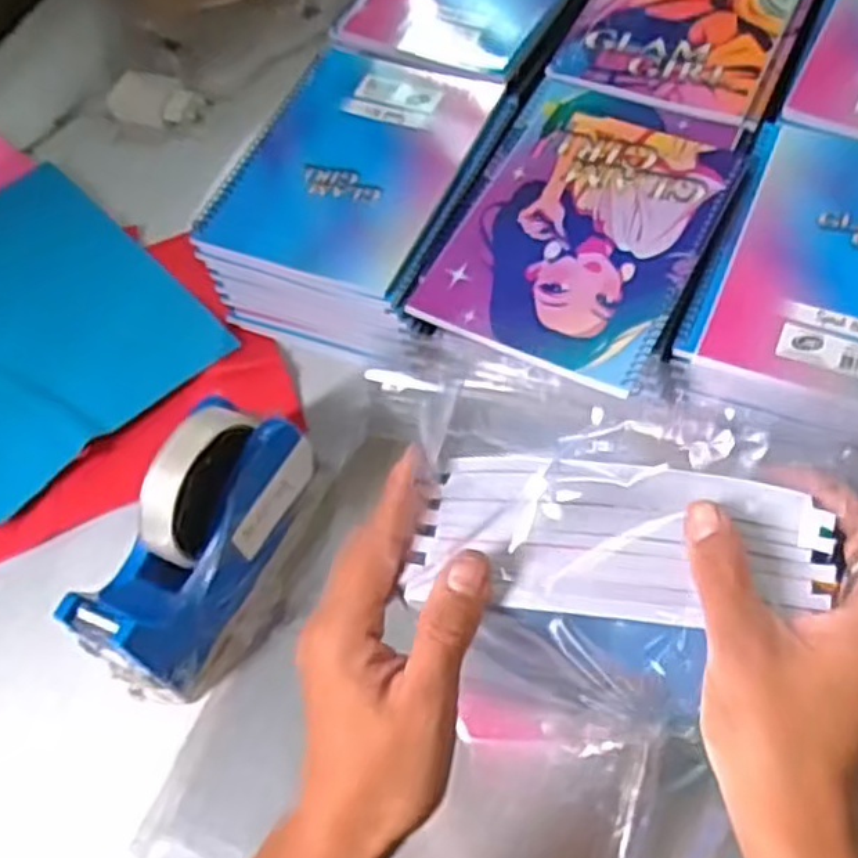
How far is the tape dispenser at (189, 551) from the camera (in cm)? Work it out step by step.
Edge pixels: (291, 422), (123, 681)
Physical size ≈ 17.3 cm
Apparent size = √((291 − 123)² + (681 − 422)²) = 309 px
Focal length ≈ 900 px
Distance = focal length × physical size ÷ apparent size = 900 × 17.3 ÷ 309 = 50.4 cm
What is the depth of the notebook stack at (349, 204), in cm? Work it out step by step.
Edge pixels: (393, 62), (294, 336)
Physical size ≈ 21.0 cm
Apparent size = √((393 − 294)² + (336 − 62)²) = 291 px
Distance = focal length × physical size ÷ apparent size = 900 × 21.0 ÷ 291 = 64.9 cm
